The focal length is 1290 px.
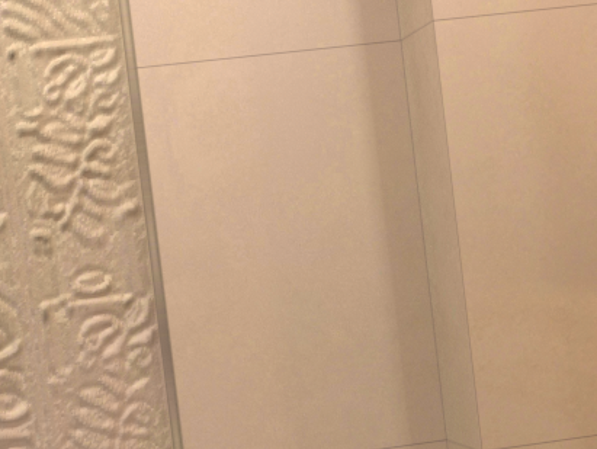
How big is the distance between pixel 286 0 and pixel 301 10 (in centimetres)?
3

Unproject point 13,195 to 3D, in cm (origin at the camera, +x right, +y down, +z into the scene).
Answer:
(-44, -5, 197)

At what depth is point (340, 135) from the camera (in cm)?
207

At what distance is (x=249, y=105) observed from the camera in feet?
6.68

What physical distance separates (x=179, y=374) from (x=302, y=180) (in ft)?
1.18

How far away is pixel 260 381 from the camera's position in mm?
2019

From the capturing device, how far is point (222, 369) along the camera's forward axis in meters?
2.00

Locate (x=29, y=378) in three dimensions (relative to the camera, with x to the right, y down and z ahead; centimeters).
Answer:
(-42, 24, 196)

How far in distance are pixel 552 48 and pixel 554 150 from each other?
0.15 metres

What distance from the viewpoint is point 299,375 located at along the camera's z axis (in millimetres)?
2033

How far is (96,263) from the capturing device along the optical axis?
6.55 ft

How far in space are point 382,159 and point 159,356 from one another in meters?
0.47

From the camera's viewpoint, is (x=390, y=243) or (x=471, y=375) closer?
(x=471, y=375)

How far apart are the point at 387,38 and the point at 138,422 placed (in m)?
0.72

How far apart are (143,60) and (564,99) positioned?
25.0 inches

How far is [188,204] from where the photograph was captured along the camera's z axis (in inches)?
79.0

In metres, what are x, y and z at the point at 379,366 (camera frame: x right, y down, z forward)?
(0.13, 0.23, 2.06)

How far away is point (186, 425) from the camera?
1989mm

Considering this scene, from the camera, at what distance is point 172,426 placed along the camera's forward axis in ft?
6.56
